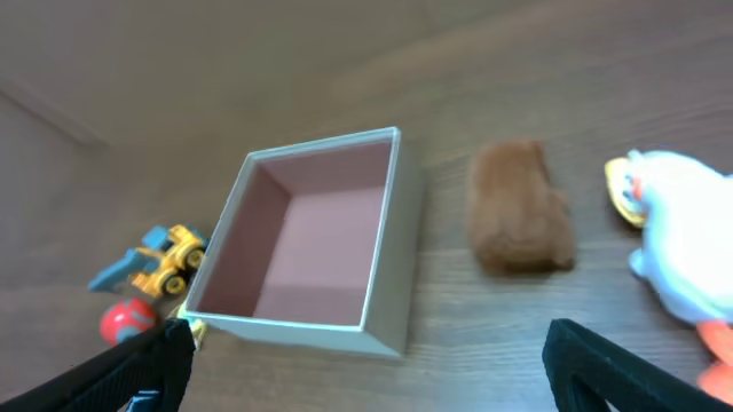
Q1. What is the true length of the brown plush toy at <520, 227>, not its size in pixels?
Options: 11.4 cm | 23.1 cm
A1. 11.4 cm

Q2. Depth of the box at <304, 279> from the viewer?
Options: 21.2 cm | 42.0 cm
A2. 42.0 cm

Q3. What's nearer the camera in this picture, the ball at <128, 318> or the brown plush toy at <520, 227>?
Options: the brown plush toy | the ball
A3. the brown plush toy

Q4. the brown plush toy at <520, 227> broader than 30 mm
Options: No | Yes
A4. Yes

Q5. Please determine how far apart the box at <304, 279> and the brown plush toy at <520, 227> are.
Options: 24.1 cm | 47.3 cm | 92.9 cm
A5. 24.1 cm

